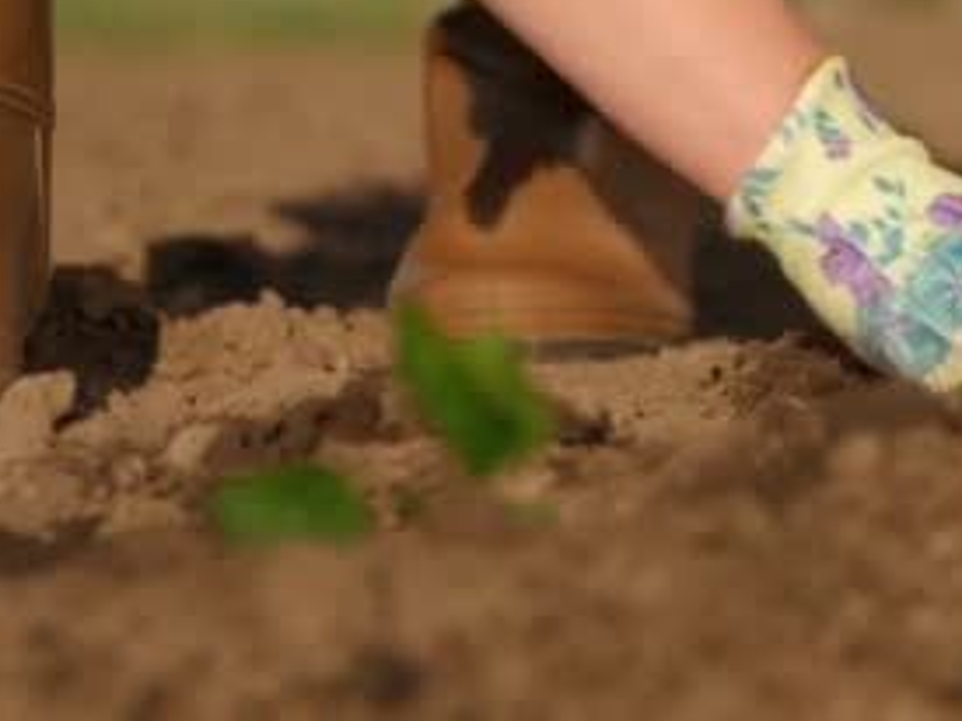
The camera sees the brown work boot at [543, 208] at a depth of 1.8m.
The distance from the camera to the spot at [711, 103] comes out to 1.4m.
By my estimate, the spot at [484, 127] is 1.8m from the camera.
